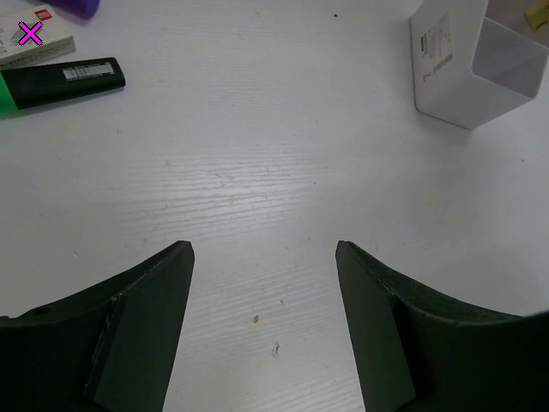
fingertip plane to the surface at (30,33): 16 cm.
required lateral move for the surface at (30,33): Left.
